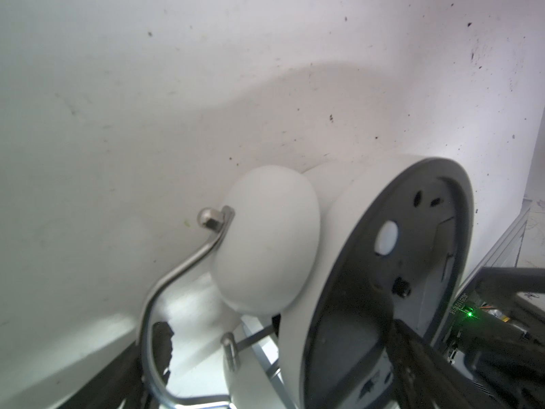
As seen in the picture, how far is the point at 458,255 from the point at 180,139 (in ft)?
0.47

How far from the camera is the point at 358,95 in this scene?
12.5 cm

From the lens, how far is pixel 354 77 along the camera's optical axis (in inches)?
4.70

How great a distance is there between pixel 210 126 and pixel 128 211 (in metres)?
0.04

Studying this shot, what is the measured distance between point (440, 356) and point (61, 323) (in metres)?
0.13

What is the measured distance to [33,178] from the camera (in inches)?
2.65

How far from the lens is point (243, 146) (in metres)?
0.10

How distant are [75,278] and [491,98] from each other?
0.35 meters

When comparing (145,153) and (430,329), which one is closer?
(145,153)

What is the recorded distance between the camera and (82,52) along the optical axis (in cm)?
6.5

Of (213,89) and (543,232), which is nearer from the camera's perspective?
(213,89)

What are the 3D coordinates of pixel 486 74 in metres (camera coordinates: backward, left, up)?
(-0.207, -0.201, 0.114)

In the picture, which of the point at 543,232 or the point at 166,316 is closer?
the point at 166,316

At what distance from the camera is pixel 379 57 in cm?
12.7

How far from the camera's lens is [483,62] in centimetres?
19.8

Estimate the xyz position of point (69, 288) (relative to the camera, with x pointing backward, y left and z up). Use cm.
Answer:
(-7.9, 6.8, -2.6)

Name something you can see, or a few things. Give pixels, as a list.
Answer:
- handle [175, 276]

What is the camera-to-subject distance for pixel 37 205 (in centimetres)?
6.9
